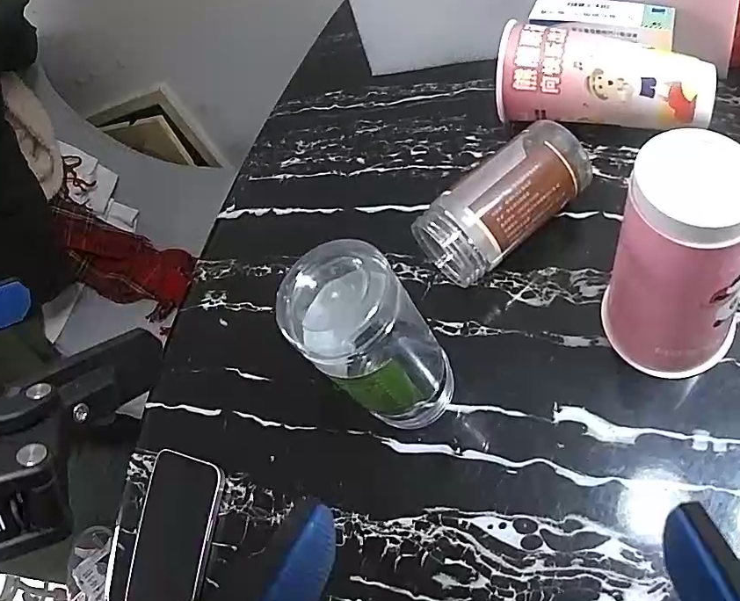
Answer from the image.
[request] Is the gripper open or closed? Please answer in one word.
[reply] Open
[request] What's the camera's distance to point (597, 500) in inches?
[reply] Roughly 10.7 in from the viewpoint.
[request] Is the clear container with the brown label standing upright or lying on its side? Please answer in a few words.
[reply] Lying on its side
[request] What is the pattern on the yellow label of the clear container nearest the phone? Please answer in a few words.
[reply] The label is green, not yellow.
